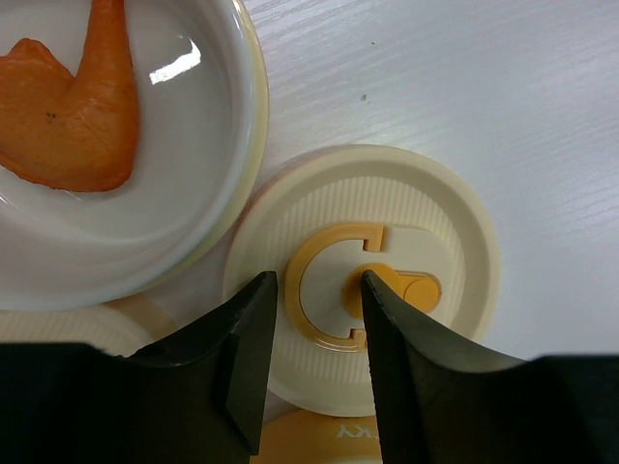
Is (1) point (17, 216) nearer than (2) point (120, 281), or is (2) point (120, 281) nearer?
(2) point (120, 281)

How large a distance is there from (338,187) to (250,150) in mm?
54

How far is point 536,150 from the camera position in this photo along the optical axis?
170mm

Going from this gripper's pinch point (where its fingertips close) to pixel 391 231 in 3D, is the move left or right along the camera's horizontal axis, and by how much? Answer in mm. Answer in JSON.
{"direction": "right", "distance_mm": 29}

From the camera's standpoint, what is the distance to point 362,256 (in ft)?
0.489

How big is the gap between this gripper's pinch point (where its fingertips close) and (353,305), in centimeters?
1.9

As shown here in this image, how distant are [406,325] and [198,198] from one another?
0.277 ft

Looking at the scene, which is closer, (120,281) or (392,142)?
(120,281)

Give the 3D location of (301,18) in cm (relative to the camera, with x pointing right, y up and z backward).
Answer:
(-0.5, 8.2, -14.4)

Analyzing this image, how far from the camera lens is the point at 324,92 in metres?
0.151

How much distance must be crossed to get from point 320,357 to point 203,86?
0.114 meters

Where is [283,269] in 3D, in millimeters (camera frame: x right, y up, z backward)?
(-12, -15, -150)

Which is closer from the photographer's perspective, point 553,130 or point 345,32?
point 345,32

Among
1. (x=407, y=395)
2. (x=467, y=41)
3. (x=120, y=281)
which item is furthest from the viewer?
(x=467, y=41)

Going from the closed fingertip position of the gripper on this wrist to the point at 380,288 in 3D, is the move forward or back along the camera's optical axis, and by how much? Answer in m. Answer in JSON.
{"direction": "back", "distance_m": 0.028}

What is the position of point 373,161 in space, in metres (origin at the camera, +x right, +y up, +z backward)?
(0.022, 0.027, -0.142)

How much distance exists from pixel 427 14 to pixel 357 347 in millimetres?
139

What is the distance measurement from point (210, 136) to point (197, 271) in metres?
0.057

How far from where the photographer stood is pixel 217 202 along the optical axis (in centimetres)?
9.8

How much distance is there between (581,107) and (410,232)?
10.2 centimetres

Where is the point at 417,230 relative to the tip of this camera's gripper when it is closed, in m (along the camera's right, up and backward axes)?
(0.040, 0.020, -0.002)

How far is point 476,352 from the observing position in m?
0.072

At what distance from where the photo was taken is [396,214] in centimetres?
15.0

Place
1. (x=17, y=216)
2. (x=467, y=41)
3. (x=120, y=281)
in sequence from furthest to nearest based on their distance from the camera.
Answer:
(x=467, y=41), (x=17, y=216), (x=120, y=281)

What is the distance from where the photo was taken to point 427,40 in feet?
0.500

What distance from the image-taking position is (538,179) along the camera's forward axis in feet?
0.567

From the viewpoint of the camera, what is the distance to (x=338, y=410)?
0.161 meters
